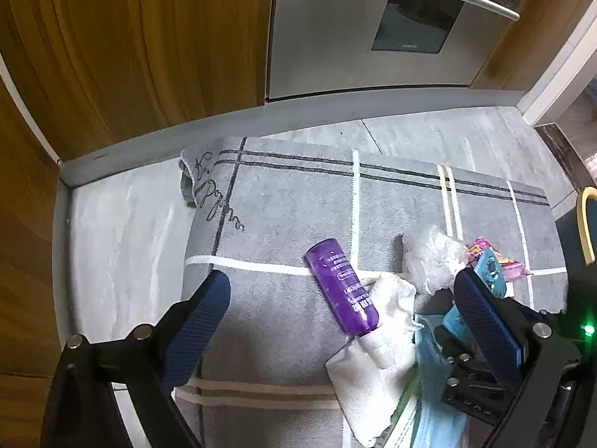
Q1. How wide is the purple bottle, for grasping purposes (inches)?
A1. 1.3

Q2. Quick check: how far is the grey striped rug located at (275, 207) from the white paper towel located at (374, 375) (inches)?
A2. 7.4

Q3. What's the distance to the white paper towel from the camera position (inches)?
A3. 8.1

Q4. Give me the direct distance from the purple bottle located at (343, 289) to the stainless steel refrigerator located at (343, 35). Measure in inches.
A4. 17.0

